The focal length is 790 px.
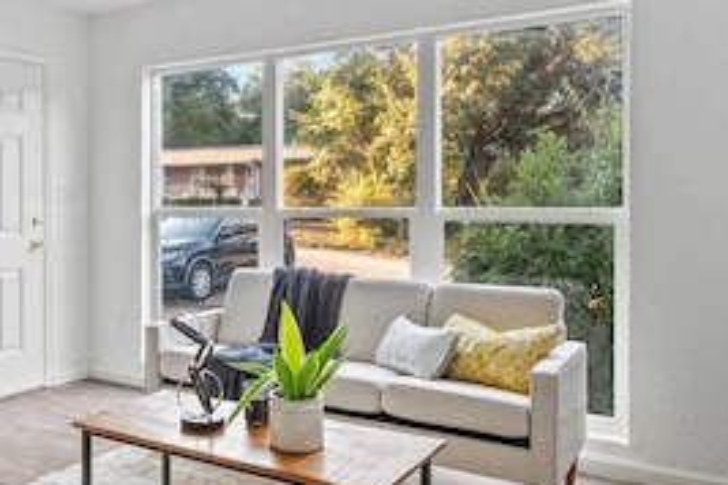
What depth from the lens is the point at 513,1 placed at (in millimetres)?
3931

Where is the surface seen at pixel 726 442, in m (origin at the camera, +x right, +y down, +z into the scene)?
(1.39, 0.80, 3.65)

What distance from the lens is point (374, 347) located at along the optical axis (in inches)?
153

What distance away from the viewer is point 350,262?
4.42 meters

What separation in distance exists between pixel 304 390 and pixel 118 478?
129 centimetres

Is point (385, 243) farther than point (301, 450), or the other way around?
point (385, 243)

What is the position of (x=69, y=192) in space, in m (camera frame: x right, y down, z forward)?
(-1.94, -0.33, 4.88)

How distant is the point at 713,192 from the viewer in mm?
3630

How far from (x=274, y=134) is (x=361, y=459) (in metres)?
2.55

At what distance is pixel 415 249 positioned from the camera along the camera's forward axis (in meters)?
4.24

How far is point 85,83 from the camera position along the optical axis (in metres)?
5.00

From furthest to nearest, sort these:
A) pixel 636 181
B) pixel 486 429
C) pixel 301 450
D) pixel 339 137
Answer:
pixel 339 137, pixel 636 181, pixel 486 429, pixel 301 450

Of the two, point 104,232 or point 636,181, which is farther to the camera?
point 104,232

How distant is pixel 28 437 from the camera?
374 cm

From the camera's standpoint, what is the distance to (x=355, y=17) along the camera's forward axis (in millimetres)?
4272

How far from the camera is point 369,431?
2782 mm

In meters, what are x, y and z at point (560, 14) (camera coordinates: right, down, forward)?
(0.85, -1.05, 3.87)

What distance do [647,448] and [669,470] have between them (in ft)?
0.36

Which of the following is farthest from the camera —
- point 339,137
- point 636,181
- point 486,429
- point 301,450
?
point 339,137

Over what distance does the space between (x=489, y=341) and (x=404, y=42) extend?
1.67 m

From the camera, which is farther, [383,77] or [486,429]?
[383,77]

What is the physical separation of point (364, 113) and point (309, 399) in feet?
7.38

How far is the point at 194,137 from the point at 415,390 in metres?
2.35
